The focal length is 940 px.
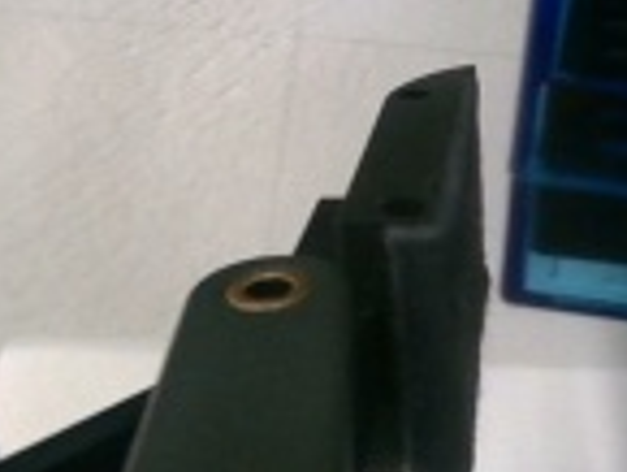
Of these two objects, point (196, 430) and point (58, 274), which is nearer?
point (196, 430)

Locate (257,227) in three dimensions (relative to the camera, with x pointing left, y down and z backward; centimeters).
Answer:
(1.3, -0.2, -24.2)

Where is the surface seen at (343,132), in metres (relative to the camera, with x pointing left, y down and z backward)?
(-0.009, -0.028, -0.261)

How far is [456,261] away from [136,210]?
0.171m

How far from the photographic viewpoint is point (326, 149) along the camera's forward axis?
257mm

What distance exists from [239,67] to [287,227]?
0.189ft

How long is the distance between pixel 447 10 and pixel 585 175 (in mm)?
214

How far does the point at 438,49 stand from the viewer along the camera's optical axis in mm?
280

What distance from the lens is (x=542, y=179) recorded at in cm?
8.7

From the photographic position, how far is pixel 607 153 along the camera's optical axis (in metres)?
0.085

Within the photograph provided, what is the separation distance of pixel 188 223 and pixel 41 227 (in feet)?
0.109

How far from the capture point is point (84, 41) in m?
0.282

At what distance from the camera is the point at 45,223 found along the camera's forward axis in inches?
9.64

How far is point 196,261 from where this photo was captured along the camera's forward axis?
23.7cm

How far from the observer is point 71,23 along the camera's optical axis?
0.286m

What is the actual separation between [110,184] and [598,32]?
0.180 meters

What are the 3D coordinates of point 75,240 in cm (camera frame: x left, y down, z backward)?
(5.4, 0.1, -24.2)

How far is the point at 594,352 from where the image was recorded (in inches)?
8.58
